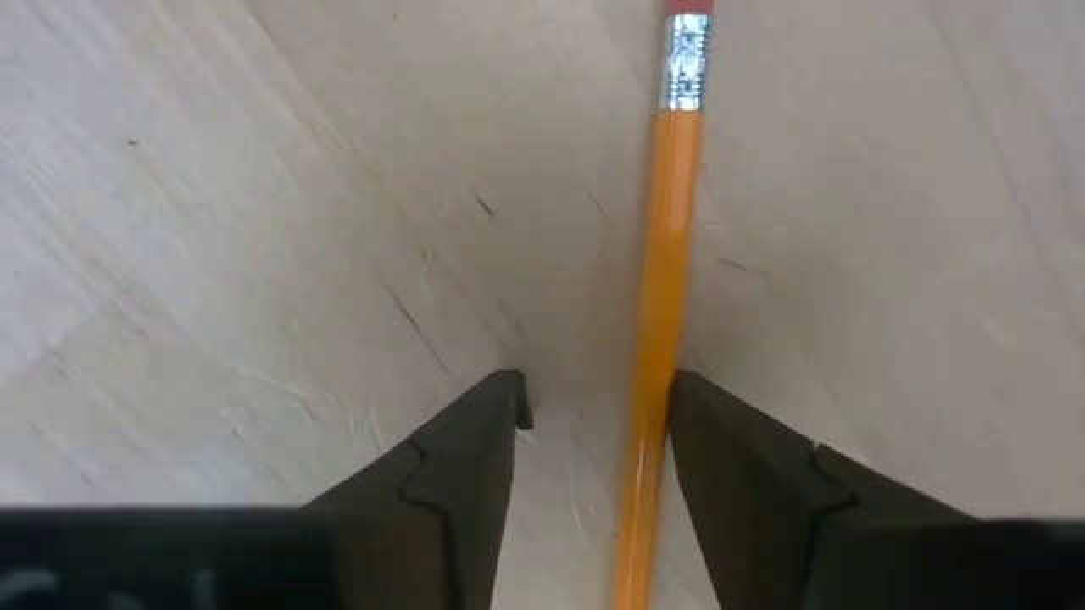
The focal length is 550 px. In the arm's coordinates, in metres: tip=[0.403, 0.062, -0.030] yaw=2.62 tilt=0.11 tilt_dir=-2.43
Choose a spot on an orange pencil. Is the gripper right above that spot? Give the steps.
Orange pencil: at (658, 322)
Where the gripper would land: (593, 395)
Error right in the picture: about 0.007 m
Error up in the picture: about 0.021 m
Picture right, in the arm's axes = (cos(yaw), sin(yaw)) = (cos(2.62), sin(2.62)) = (-0.867, 0.498)
Picture up, in the arm's axes = (-sin(yaw), cos(yaw)) = (-0.498, -0.867)
Move = error right * picture right + error up * picture up = 0.007 * (-0.867, 0.498) + 0.021 * (-0.498, -0.867) = (-0.017, -0.015) m
Goal = tip + move = (0.403, 0.062) + (-0.017, -0.015) = (0.386, 0.047) m
Distance to move = sqrt((-0.017)^2 + (-0.015)^2) = 0.023 m
Lined up (within 0.02 m)? 0.023 >= 0.02, so no
